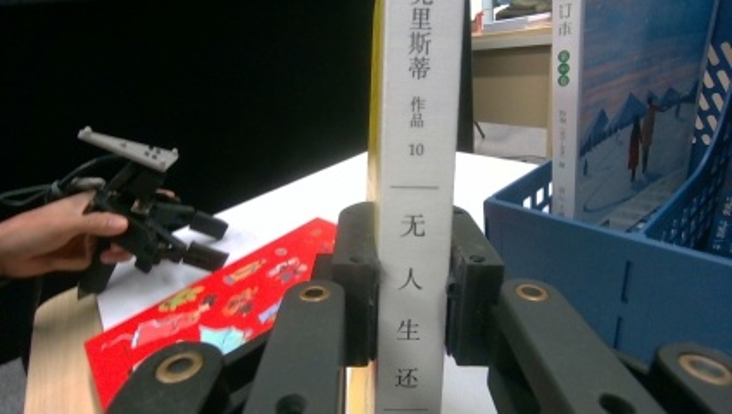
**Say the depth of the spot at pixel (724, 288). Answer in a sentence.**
Relative to the camera, the spot at pixel (724, 288) sits at a depth of 6.1 in.

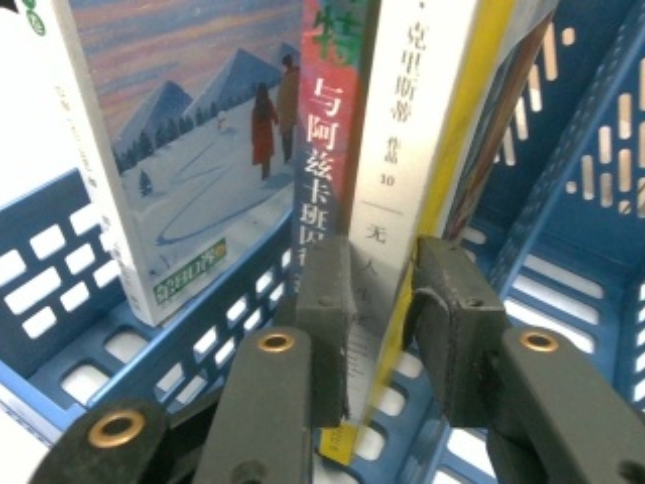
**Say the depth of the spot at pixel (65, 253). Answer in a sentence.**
Relative to the camera, the spot at pixel (65, 253) sits at a depth of 7.4 in.

